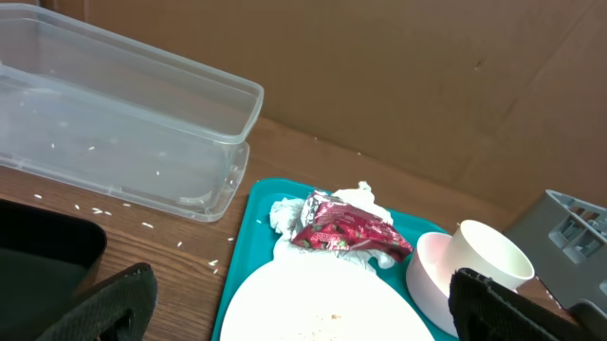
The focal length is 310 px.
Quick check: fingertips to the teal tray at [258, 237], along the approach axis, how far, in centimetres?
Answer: Approximately 19.6 centimetres
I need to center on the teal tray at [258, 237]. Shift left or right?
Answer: Left
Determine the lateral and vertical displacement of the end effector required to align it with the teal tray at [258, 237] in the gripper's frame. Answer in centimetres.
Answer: 5.0 centimetres left, then 13.7 centimetres down
